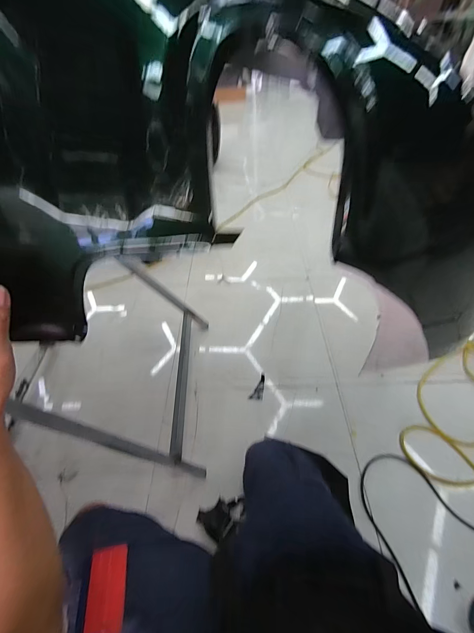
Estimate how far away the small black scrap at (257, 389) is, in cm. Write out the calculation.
Edge pixels: (264, 374), (250, 399)
Real span: about 10.3 cm
Span in the image = sqrt((264 - 250)^2 + (399 - 374)^2) = 29 px
Focal length: about 290 px
Distance from the camera = focal length * real span / span in the image = 290 * 10.3 / 29 = 103.0 cm
